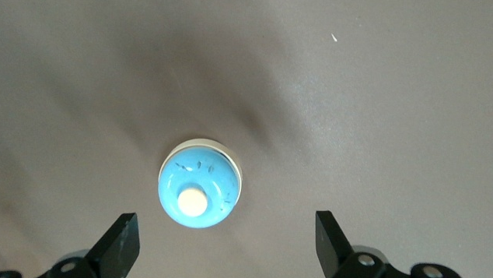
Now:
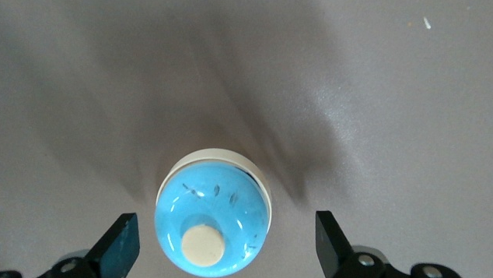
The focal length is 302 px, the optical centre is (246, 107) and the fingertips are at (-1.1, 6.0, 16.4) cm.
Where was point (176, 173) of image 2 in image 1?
[170, 157]
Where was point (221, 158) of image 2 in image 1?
[201, 144]
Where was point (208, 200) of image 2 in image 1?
[194, 172]
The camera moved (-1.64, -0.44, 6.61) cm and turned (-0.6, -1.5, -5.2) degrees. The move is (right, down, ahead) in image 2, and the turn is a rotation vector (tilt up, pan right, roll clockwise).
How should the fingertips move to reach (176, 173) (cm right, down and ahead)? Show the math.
Match in image 1: (170, 157)
Lens distortion: small
Corrected for the turn = (170, 157) rotated by (0.6, 1.5, 5.2) degrees = (174, 147)
Parallax in y = 147 - 173 = -26 px
Pixels from centre = 147 - 107 = 40 px
Depth = (focal length * move down - pixels from centre * move ahead) / parallax = (302 * (-0.44) - 40 * 6.61) / (-26) = (-132.88 - 264.4) / (-26) = -397.28 / (-26) = 15.3 cm
Right of the camera = (x - centre x) * depth / focal length = (176 - 246) * 15.3 / 302 = -3.5 cm
Down from the camera = (y - centre y) * depth / focal length = (173 - 107) * 15.3 / 302 = 3.3 cm
From the fingertips = (right, down, depth) - fingertips = (-3.5, 3.3, 15.3) - (-1.1, 6.0, 16.4) = (-2.4, -2.7, -1.1) cm
Between the fingers? no
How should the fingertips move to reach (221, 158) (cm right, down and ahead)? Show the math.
Match in image 1: (201, 144)
Lens distortion: small
Corrected for the turn = (201, 144) rotated by (0.6, 1.5, 5.2) degrees = (206, 137)
Parallax in y = 137 - 158 = -21 px
Pixels from centre = 137 - 107 = 30 px
Depth = (focal length * move down - pixels from centre * move ahead) / parallax = (302 * (-0.44) - 30 * 6.61) / (-21) = (-132.88 - 198.3) / (-21) = -331.18 / (-21) = 15.8 cm
Right of the camera = (x - centre x) * depth / focal length = (221 - 246) * 15.8 / 302 = -1.3 cm
Down from the camera = (y - centre y) * depth / focal length = (158 - 107) * 15.8 / 302 = 2.7 cm
From the fingertips = (right, down, depth) - fingertips = (-1.3, 2.7, 15.8) - (-1.1, 6.0, 16.4) = (-0.2, -3.3, -0.6) cm
Between the fingers? no
